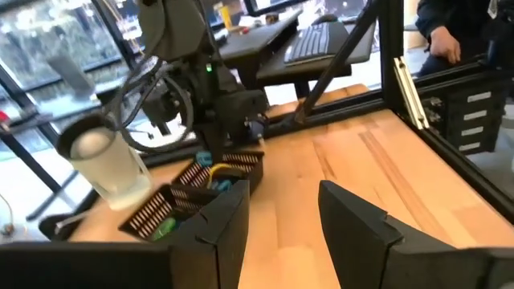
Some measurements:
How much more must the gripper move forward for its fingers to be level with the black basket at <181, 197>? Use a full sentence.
Along the gripper's pointing direction, the black basket at <181, 197> lies ahead of the fingertips by 32.6 cm.
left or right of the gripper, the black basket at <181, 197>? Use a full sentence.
The lateral correction needed for the black basket at <181, 197> is to the left.
